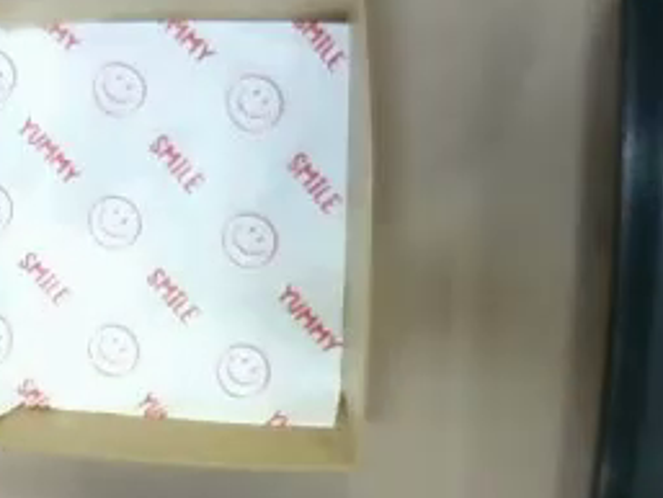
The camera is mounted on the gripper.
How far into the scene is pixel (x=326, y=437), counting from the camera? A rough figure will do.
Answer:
Approximately 12 in.
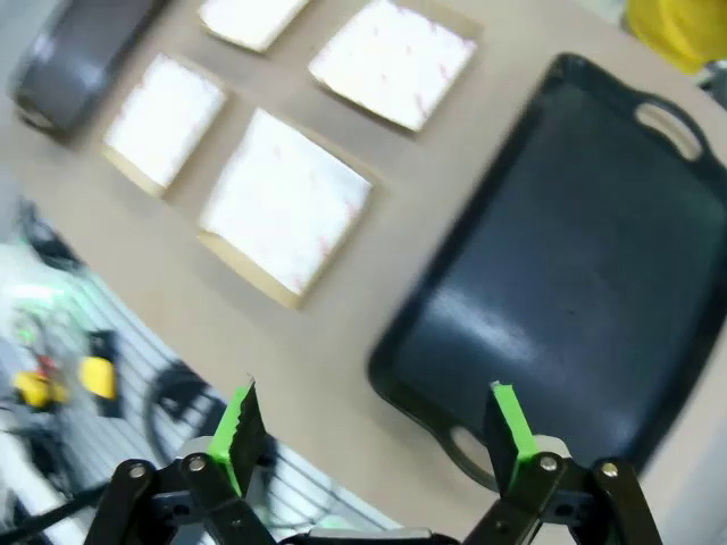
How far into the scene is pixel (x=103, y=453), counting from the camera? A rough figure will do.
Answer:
Approximately 23 in.
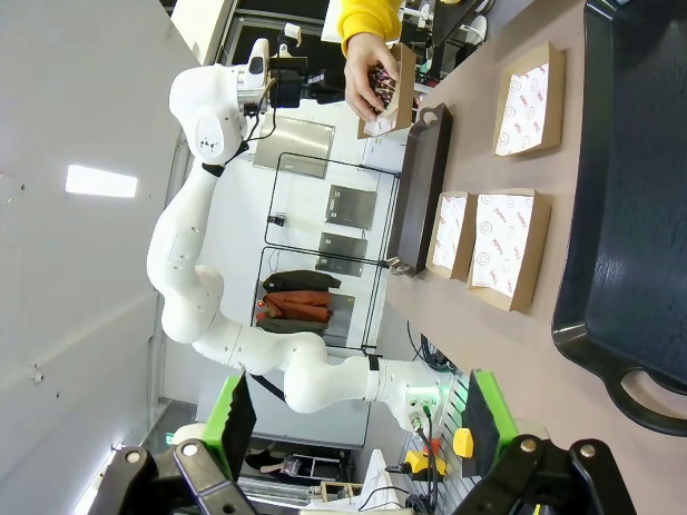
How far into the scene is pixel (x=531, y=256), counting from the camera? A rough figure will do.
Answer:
Approximately 17 in.
